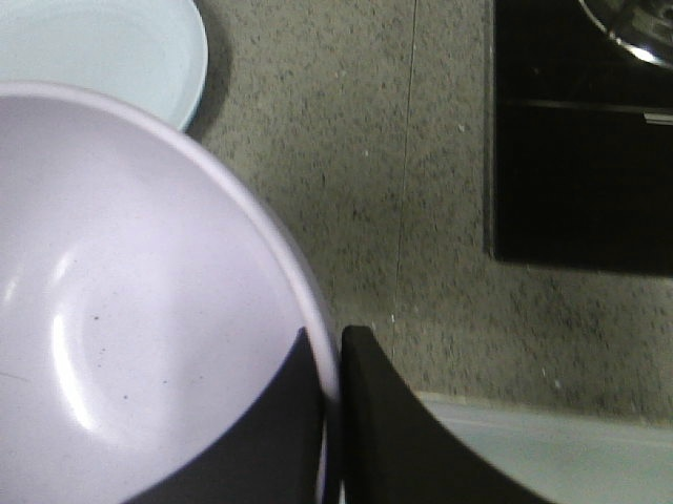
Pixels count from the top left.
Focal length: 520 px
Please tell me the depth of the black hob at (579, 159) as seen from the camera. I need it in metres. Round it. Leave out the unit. 0.36
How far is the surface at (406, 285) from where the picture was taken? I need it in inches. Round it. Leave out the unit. 13
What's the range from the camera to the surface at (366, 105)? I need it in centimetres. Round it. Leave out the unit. 39
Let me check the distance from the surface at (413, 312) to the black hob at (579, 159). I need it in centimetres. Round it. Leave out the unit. 16
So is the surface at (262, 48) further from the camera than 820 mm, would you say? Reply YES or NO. NO
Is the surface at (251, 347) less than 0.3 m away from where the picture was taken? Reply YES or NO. YES
